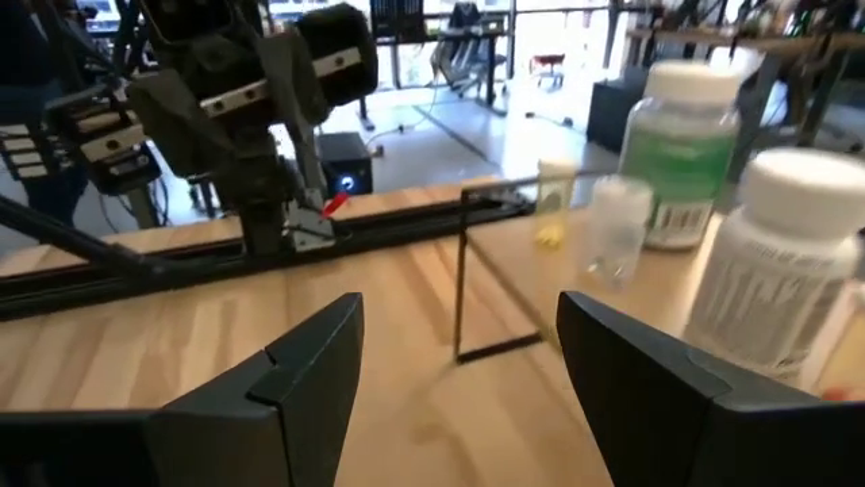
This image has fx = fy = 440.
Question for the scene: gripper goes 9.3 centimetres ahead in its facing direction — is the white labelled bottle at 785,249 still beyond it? no
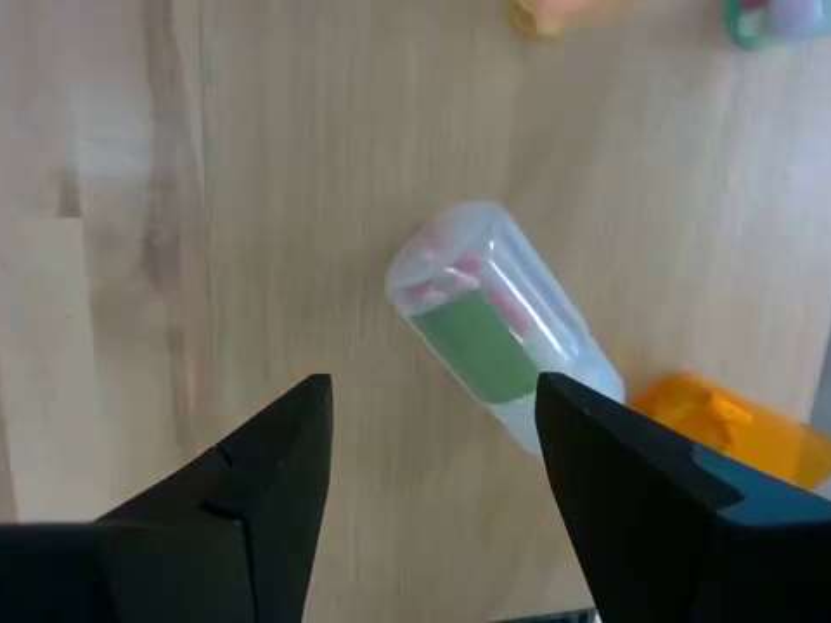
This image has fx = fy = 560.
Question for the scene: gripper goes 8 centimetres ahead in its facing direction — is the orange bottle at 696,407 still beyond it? no
